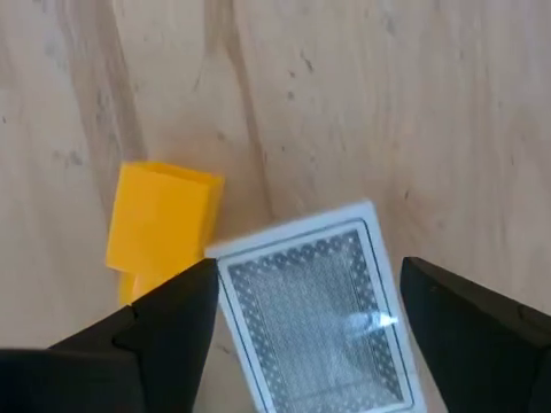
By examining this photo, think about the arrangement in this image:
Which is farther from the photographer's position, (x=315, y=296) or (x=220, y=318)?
(x=220, y=318)

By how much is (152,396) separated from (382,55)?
0.456 feet

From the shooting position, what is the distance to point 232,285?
0.142m

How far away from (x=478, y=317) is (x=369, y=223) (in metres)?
0.070

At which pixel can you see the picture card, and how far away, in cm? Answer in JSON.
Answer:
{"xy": [318, 310], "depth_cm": 14.4}

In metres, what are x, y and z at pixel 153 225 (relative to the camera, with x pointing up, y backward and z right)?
(-0.007, -0.127, -0.042)

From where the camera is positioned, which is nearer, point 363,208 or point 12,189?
point 363,208

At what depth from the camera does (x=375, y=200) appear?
154 mm

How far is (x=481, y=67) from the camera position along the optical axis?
0.477ft

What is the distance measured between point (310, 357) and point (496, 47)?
0.141 m

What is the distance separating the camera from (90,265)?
0.163 m

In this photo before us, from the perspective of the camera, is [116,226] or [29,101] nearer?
[116,226]

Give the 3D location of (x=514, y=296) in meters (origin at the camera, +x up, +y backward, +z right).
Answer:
(-0.039, -0.158, 0.102)

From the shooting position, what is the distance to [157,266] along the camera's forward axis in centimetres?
13.0

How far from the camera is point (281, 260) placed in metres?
0.141

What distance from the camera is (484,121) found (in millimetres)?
148

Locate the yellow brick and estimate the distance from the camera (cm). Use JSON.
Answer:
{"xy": [162, 224], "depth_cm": 12.7}

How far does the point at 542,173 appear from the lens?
0.151 meters

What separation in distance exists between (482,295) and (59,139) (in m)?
0.162
